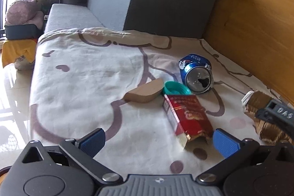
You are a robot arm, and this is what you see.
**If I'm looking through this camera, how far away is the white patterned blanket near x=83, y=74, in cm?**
25.9 cm.

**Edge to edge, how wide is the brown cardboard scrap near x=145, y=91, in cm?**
3.1 cm.

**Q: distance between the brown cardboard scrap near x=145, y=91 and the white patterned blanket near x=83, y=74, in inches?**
4.5 in.

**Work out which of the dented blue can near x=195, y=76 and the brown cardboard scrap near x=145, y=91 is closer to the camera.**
The brown cardboard scrap.

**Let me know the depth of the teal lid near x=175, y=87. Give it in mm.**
303 mm.

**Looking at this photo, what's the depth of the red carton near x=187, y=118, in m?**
0.211 m.

